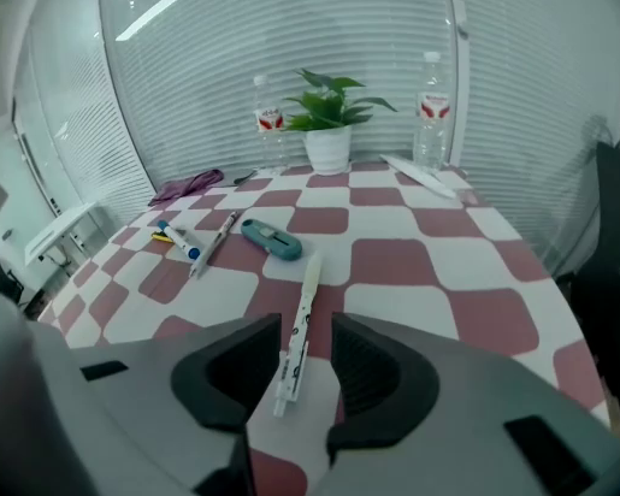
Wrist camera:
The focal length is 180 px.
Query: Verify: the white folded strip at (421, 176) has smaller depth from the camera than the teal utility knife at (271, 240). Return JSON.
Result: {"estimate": false}
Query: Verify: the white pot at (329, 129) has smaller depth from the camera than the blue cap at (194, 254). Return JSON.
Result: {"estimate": false}
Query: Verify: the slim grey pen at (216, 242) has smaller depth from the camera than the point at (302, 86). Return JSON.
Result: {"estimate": true}
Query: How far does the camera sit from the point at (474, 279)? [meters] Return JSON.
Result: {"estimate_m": 0.142}
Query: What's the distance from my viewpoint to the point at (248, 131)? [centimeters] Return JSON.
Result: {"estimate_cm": 44.6}
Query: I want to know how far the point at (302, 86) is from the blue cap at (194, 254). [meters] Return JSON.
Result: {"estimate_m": 0.452}
